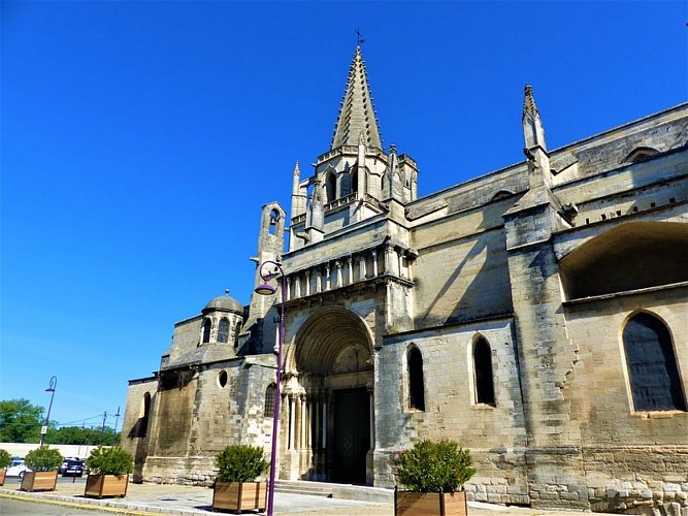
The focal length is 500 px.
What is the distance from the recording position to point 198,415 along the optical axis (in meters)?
23.5

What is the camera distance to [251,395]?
71.6 ft

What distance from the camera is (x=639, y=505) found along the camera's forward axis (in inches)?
467

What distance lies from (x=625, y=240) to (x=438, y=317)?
23.2 feet

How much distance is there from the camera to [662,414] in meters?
12.1

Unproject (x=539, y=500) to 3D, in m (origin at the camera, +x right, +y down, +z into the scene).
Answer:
(5.14, 6.34, 13.23)

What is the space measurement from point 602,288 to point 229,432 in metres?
15.7

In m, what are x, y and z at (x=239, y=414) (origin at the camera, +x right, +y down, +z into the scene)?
(-4.47, 6.71, 21.67)

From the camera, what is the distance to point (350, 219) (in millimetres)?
32906

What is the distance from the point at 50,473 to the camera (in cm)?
1878

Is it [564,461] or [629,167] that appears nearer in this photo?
[564,461]

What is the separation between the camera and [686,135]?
1933 centimetres

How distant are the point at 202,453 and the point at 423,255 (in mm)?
13141

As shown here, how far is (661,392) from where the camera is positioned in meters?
12.4

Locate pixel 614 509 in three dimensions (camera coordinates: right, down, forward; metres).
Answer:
(6.48, 6.02, 12.10)

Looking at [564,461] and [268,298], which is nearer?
[564,461]

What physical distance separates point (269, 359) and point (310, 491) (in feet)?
21.9

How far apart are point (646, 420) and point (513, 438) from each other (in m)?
3.41

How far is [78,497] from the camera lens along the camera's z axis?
15.9m

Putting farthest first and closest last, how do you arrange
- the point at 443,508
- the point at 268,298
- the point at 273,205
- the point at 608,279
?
the point at 273,205, the point at 268,298, the point at 608,279, the point at 443,508

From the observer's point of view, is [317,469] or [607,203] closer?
[607,203]

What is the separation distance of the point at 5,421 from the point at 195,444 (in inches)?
2475

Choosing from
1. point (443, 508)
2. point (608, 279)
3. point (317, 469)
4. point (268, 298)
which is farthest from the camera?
point (268, 298)
